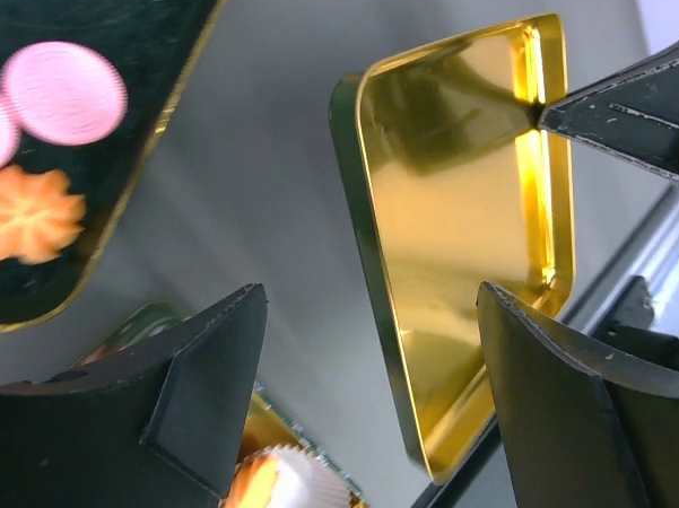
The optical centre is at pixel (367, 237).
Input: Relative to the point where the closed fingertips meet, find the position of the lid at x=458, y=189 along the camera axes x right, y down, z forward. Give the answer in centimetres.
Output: [4.3, -4.3, 6.6]
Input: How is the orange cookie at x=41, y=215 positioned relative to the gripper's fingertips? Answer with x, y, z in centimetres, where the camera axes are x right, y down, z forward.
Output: [-14.3, -2.9, 4.1]
